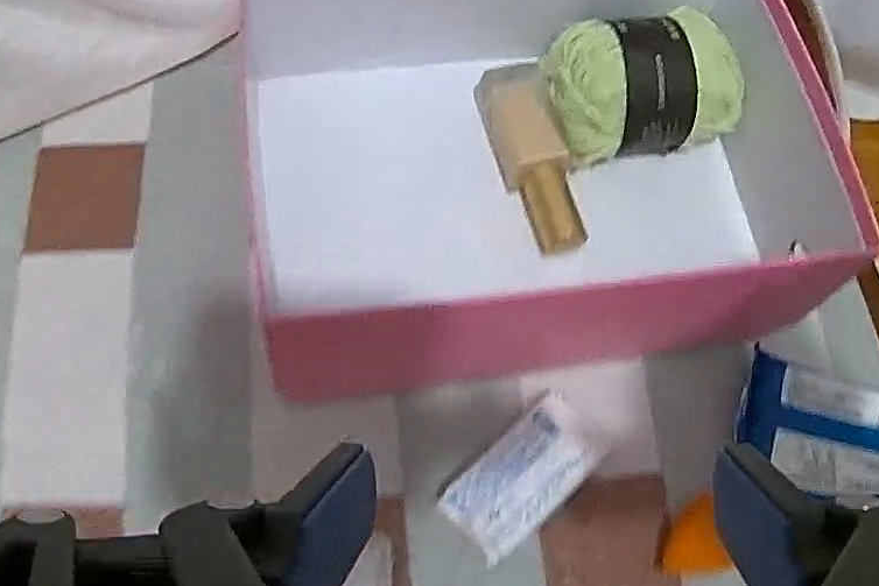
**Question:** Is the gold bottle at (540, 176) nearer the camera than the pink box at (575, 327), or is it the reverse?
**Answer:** the pink box

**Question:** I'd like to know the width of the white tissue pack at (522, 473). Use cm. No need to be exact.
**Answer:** approx. 4 cm

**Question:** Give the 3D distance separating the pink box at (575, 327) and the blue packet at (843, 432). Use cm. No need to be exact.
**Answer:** approx. 17 cm

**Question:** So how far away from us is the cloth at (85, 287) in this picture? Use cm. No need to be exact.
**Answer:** approx. 40 cm

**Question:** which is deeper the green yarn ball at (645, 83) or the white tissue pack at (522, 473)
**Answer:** the green yarn ball

